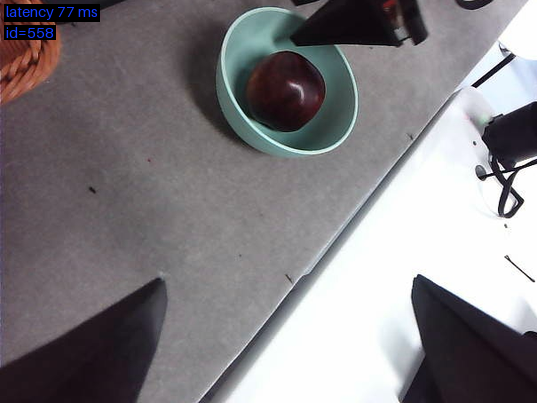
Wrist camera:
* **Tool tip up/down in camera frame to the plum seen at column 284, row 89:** up
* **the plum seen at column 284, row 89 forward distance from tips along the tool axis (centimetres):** 20.4
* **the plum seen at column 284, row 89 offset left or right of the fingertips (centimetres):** left 0.6
